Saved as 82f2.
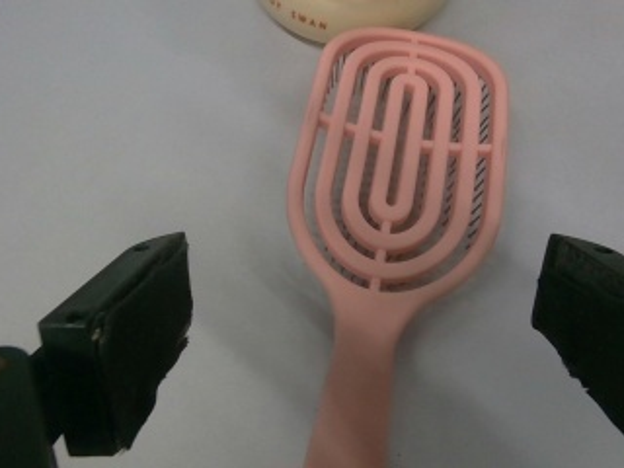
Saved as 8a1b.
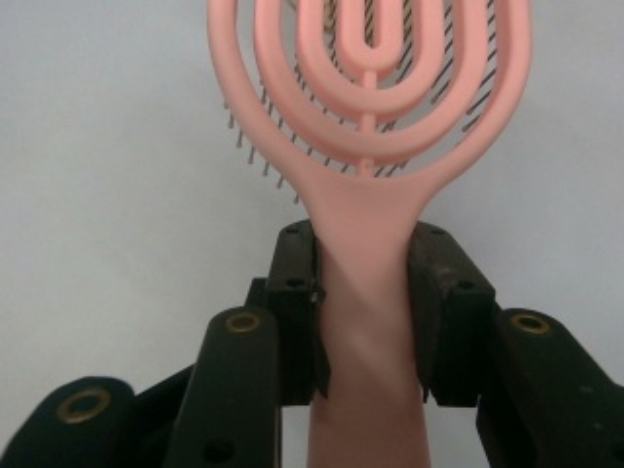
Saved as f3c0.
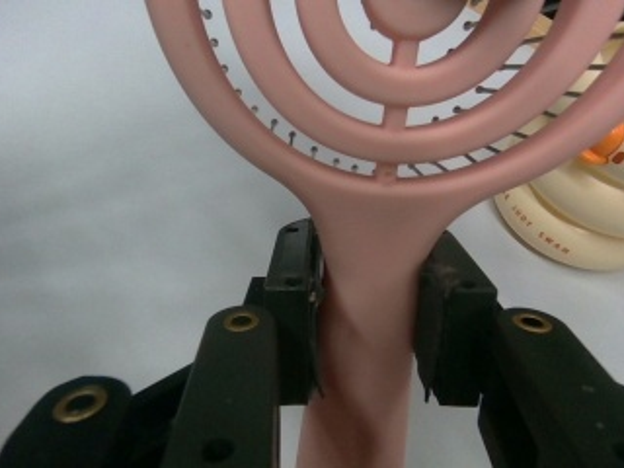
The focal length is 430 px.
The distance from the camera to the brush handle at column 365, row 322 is 86 mm.
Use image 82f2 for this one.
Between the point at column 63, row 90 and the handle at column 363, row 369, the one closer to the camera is the handle at column 363, row 369.
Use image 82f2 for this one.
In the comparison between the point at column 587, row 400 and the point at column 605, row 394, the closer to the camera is the point at column 605, row 394.
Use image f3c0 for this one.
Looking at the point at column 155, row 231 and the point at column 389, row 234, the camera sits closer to the point at column 389, row 234.
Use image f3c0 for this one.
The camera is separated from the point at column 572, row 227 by 215 mm.
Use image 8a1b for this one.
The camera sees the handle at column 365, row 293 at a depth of 76 mm.
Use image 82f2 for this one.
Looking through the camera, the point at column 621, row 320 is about 70 mm away.
